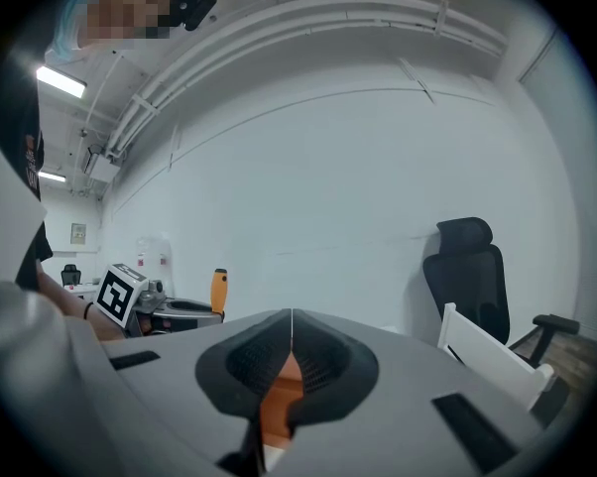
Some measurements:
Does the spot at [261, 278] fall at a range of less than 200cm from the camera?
yes
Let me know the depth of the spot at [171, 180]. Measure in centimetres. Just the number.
120.0
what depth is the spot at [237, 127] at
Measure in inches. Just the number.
39.2
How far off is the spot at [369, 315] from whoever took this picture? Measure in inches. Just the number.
28.4
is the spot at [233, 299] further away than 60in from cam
no
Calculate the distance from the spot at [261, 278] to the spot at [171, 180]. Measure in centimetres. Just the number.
140.1
